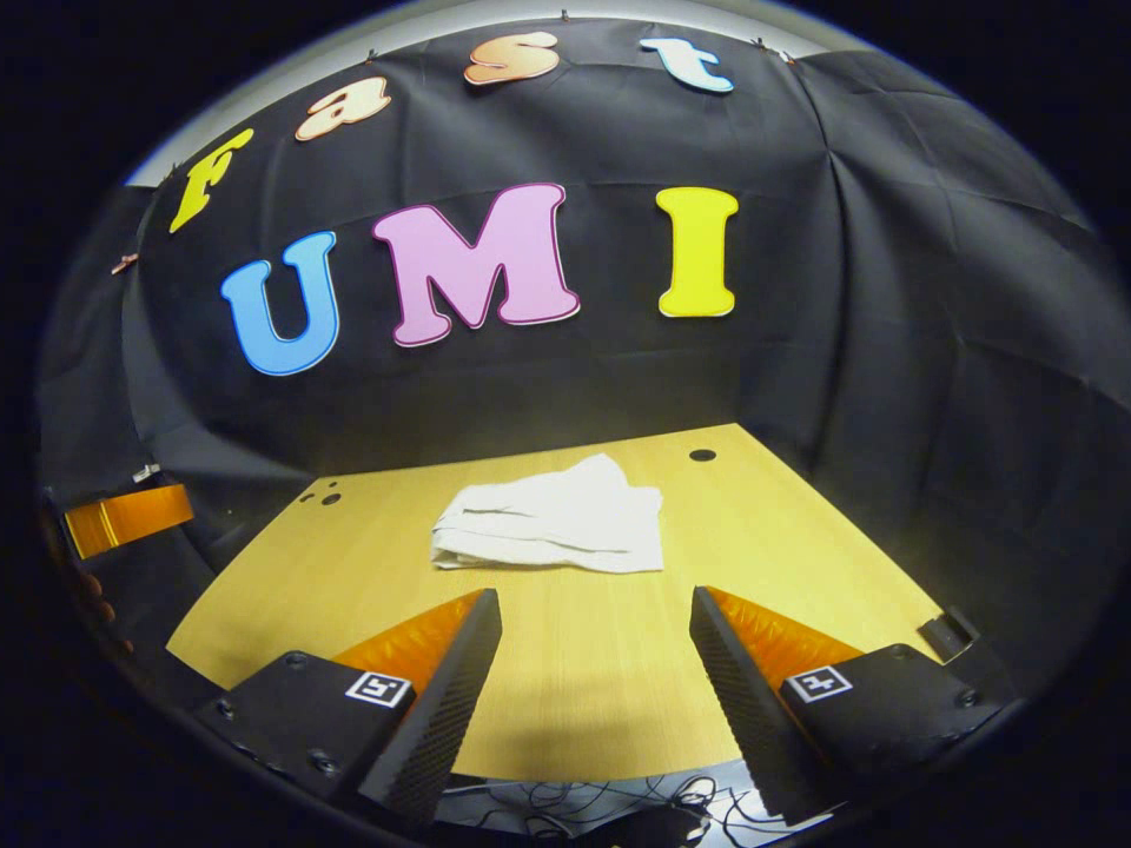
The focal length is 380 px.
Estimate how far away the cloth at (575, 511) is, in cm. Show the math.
Real size ~ 33.8 cm
Edge pixels: (445, 508), (657, 514)
Size in pixels = sqrt((657 - 445)**2 + (514 - 508)**2) = 212 px
Distance from the camera = focal length * real size / size in pixels = 380 * 33.8 / 212 = 60.6 cm
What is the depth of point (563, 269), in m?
0.65
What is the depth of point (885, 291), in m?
0.59
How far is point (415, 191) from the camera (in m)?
0.51
